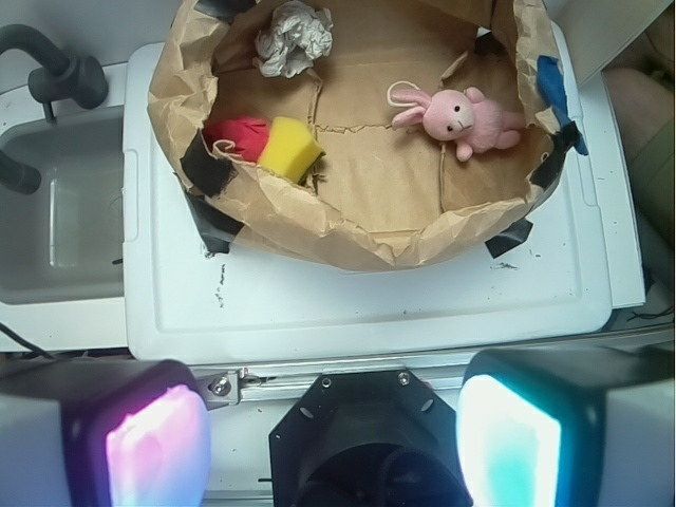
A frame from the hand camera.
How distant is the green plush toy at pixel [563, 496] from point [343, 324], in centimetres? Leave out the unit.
no green plush toy in this image

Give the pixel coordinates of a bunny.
[459, 116]

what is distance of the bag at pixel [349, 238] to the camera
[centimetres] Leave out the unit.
17

